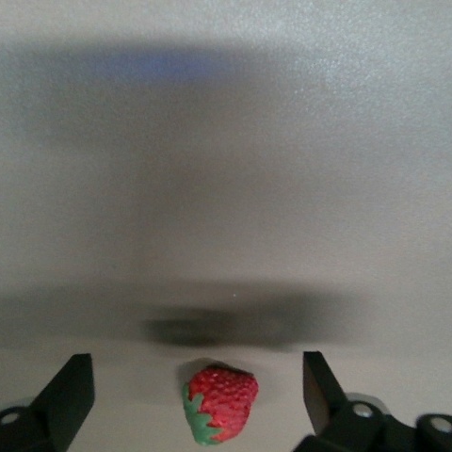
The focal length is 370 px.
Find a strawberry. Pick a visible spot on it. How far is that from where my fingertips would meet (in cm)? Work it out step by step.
Where the fingertips would meet: pixel (198, 360), depth ≈ 16.4 cm
Strawberry: pixel (218, 395), depth ≈ 15.5 cm
Ahead = object depth - fingertip depth = 15.5 - 16.4 = -0.9 cm
Right of the fingertips ≈ 0.9 cm
Down from the fingertips ≈ 1.2 cm
Straight-line distance = √(ahead² + right² + down²) = √((-0.9)² + 0.9² + 1.2²) = 1.7 cm
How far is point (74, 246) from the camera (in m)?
0.15
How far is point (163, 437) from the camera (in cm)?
19.5
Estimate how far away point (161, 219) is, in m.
0.15
